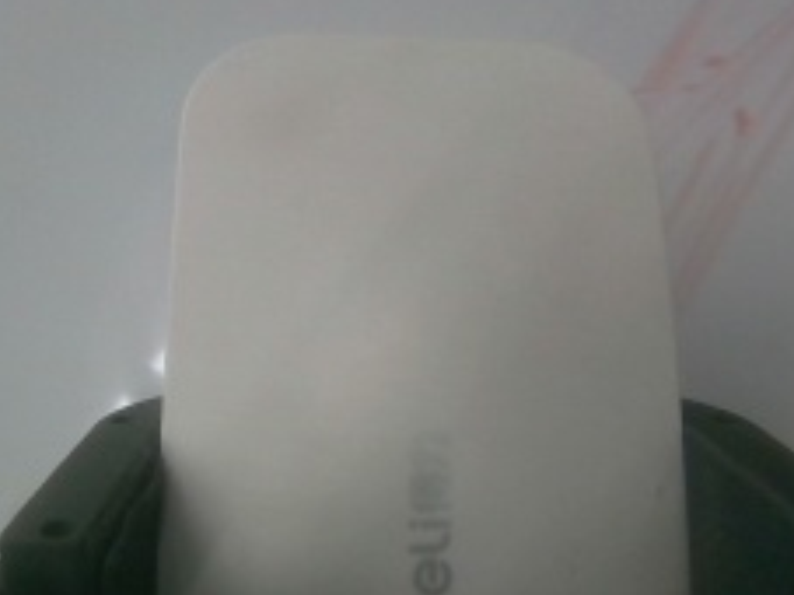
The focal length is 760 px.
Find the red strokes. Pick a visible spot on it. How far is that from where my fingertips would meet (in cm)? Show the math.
Where the fingertips would meet: at (407, 453), depth ≈ 11.4 cm
Red strokes: at (736, 124), depth ≈ 12.8 cm
Ahead = object depth - fingertip depth = 12.8 - 11.4 = 1.4 cm
Right of the fingertips ≈ 5.7 cm
Down from the fingertips ≈ -5.5 cm
Total distance = √(ahead² + right² + down²) = √(1.4² + 5.7² + (-5.5)²) = 8.0 cm
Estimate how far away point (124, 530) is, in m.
0.073
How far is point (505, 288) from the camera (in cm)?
8.8
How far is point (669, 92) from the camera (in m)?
0.128
